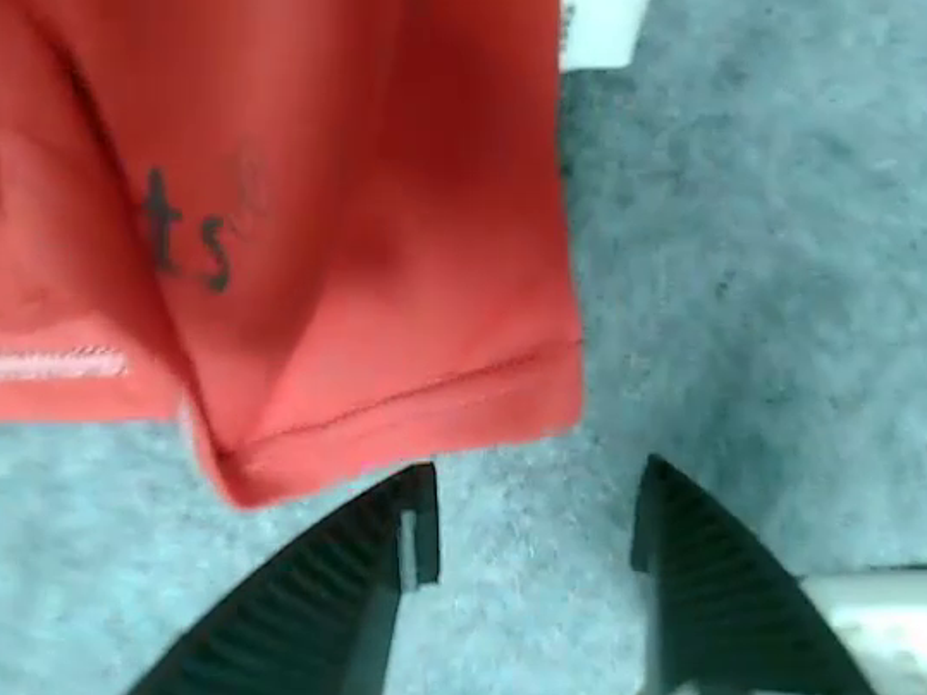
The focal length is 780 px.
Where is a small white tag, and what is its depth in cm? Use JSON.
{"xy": [602, 24], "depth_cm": 12.5}
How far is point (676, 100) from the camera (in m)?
0.132
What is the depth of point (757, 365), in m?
0.161
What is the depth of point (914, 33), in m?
0.130
